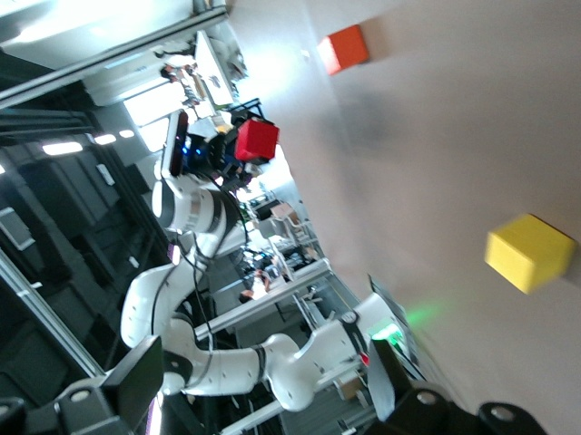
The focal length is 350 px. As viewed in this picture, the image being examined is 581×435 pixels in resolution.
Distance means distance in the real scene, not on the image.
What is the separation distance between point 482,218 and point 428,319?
408mm

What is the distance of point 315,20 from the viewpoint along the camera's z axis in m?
0.619

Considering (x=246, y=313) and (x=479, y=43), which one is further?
(x=246, y=313)

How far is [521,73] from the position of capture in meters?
0.295

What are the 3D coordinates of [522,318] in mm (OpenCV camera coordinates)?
(295, 128, 447)

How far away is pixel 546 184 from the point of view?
12.65 inches

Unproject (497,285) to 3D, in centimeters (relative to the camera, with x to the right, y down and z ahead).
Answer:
(27.3, 9.0, 46.6)

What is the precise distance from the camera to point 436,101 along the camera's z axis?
41.7 cm

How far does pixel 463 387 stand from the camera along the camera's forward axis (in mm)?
752

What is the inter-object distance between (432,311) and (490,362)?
6.08 inches

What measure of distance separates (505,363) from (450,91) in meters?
0.427

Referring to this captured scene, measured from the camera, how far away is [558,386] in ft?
1.438

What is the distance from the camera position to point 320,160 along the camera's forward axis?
1004 millimetres

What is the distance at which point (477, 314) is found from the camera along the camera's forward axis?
1.811ft

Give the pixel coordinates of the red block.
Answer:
(257, 140)

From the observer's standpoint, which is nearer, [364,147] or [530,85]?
[530,85]

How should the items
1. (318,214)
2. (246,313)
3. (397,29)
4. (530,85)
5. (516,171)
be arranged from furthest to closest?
(246,313), (318,214), (397,29), (516,171), (530,85)

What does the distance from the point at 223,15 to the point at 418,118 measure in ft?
3.531
